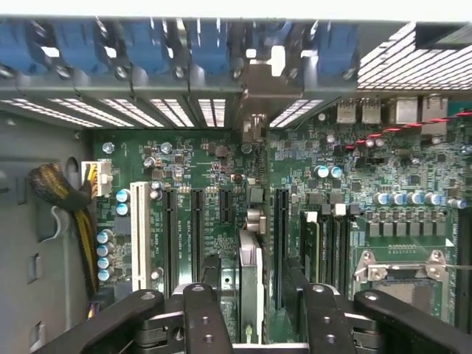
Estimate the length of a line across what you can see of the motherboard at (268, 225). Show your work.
Real span ~ 27.0 cm
Endpoints: (97, 237), (457, 213)
Span in the image = sqrt((457 - 97)**2 + (237 - 213)**2) = 361 px
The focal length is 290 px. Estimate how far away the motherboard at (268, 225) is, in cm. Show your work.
Depth = focal length * real span / span in the image = 290 * 27.0 / 361 = 21.7 cm
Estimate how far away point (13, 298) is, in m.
0.139
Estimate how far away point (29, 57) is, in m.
0.090
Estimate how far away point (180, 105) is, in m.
0.131
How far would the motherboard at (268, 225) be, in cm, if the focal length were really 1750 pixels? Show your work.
Depth = focal length * real span / span in the image = 1750 * 27.0 / 361 = 130.9 cm
